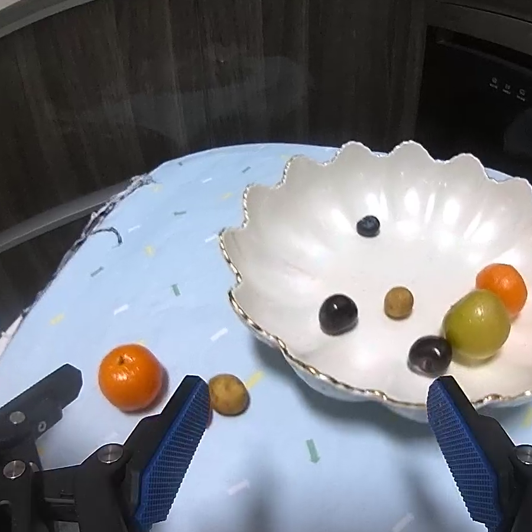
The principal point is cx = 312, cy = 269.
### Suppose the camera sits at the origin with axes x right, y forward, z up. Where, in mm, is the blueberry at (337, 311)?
(13, 250, -22)

